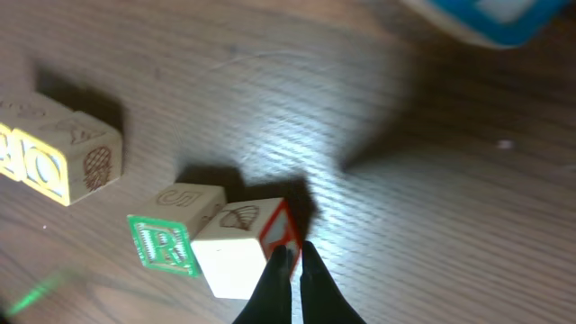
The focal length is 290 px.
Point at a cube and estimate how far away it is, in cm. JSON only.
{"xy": [250, 228], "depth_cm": 10.9}
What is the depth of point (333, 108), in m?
0.105
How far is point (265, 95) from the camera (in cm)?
11.2
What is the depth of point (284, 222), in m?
0.121
